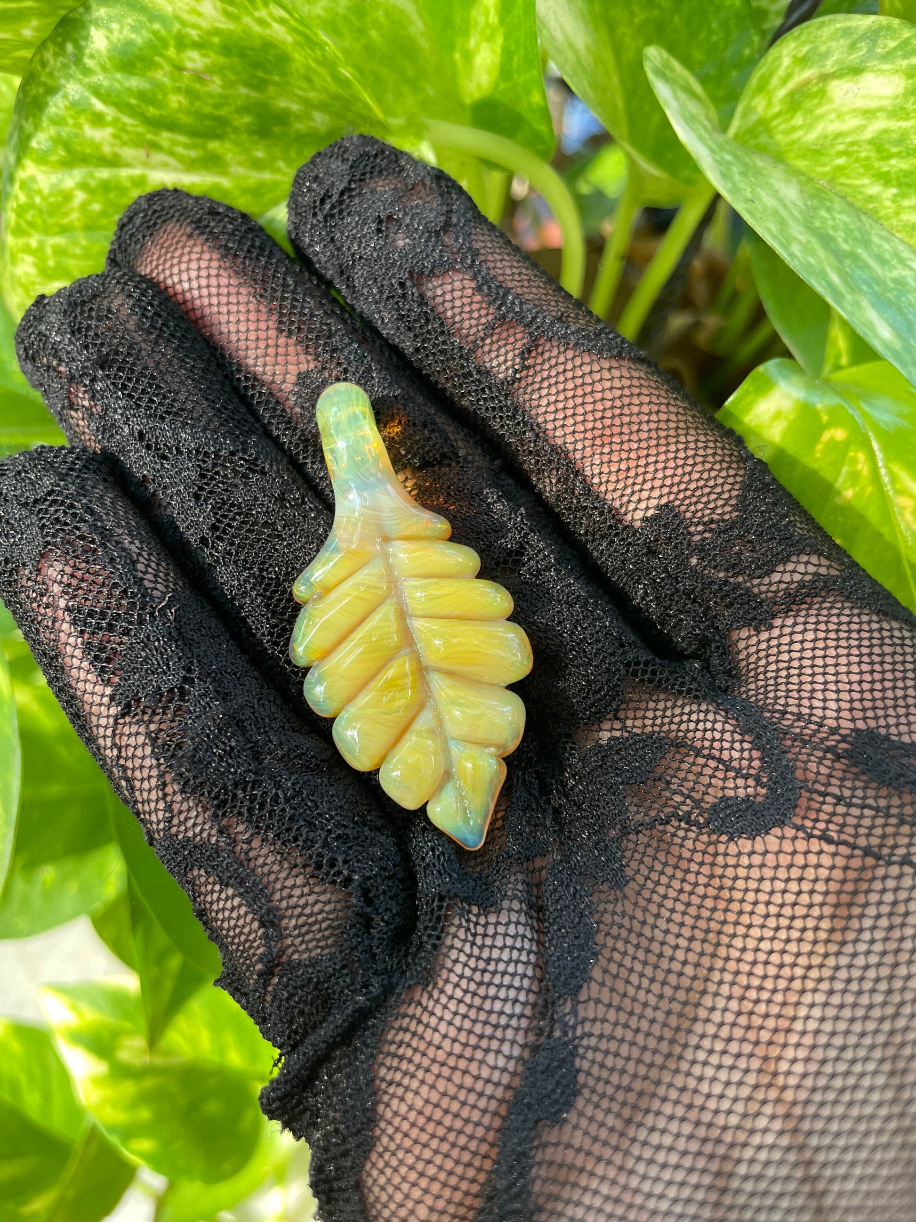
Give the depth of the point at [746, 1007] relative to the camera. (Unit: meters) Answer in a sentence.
The camera sees the point at [746, 1007] at a depth of 0.116 m.
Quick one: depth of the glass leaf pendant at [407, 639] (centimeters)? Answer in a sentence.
The camera is separated from the glass leaf pendant at [407, 639] by 13.2 cm.
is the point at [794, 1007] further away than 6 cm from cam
Yes
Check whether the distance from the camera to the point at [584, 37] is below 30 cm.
Yes
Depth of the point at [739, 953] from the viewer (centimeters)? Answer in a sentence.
In camera coordinates, the point at [739, 953] has a depth of 11.8 cm.
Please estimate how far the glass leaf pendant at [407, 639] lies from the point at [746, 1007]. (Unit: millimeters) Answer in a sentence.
The glass leaf pendant at [407, 639] and the point at [746, 1007] sit about 50 mm from each other.
